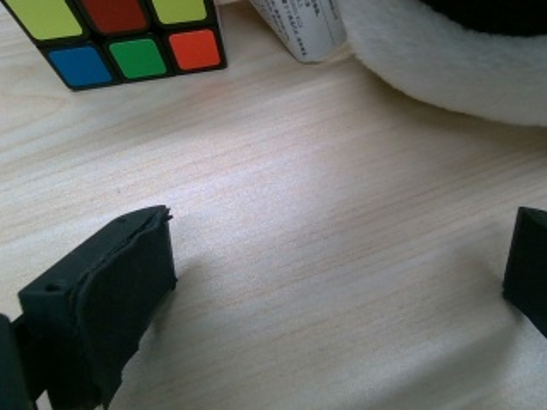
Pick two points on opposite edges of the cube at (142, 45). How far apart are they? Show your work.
True span ~ 5.5 cm
Endpoints: (36, 45), (221, 45)
Apparent span = 221 - 36 = 185 px
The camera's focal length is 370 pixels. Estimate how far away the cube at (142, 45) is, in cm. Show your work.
Depth = focal length * true span / apparent span = 370 * 5.5 / 185 = 11.0 cm
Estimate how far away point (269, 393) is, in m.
0.088
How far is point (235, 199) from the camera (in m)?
0.111
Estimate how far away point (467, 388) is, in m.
0.088
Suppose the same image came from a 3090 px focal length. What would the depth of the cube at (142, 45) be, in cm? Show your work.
Depth = focal length * true span / apparent span = 3090 * 5.5 / 185 = 91.9 cm
